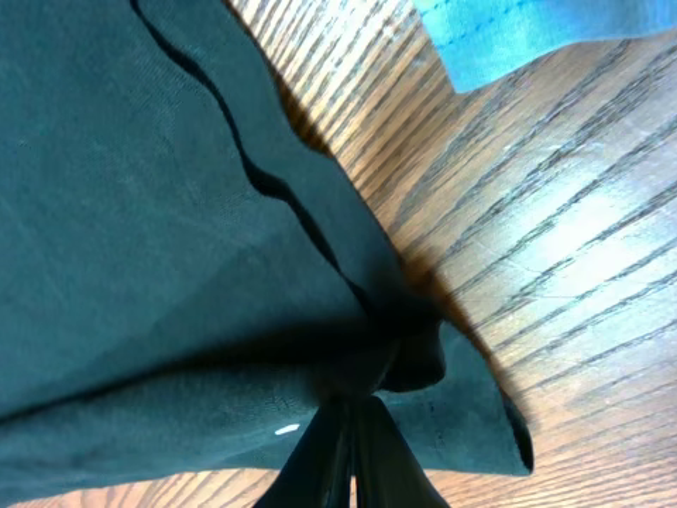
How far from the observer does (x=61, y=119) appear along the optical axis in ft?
0.403

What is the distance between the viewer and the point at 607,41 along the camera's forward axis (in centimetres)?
7.9

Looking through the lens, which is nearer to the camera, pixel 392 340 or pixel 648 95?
pixel 648 95

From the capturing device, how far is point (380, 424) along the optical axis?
76 mm

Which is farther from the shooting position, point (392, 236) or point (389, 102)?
point (392, 236)

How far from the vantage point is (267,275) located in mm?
132

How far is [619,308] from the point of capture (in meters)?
0.110

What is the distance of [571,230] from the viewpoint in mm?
102

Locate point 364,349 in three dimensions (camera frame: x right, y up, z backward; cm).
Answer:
(0.8, -2.8, -13.2)

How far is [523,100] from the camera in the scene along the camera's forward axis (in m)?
0.089

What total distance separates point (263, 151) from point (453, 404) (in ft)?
0.303

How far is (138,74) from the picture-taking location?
106 mm

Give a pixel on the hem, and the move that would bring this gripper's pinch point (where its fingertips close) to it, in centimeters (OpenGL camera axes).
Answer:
(330, 201), offset (-0.4, 4.7, -1.8)

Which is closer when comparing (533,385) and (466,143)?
(466,143)

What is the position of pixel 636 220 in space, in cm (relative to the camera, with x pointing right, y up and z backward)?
(6.4, 0.7, -9.6)

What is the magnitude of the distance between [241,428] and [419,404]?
6.4 cm
